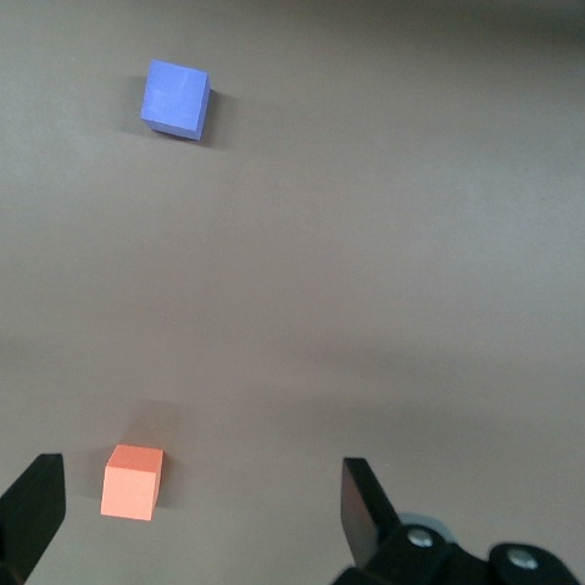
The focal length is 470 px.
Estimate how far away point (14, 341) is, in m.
0.58
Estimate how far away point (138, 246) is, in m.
0.57
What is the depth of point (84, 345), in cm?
58.5
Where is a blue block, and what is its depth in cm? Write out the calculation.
Position in the image: (174, 109)
Edges: (169, 133), (182, 66)
Span in the image = sqrt((182 - 169)^2 + (133 - 66)^2) = 68 px
Actual span ≈ 6.8 cm
Distance = focal length * actual span / span in the image = 470 * 6.8 / 68 = 47.0 cm
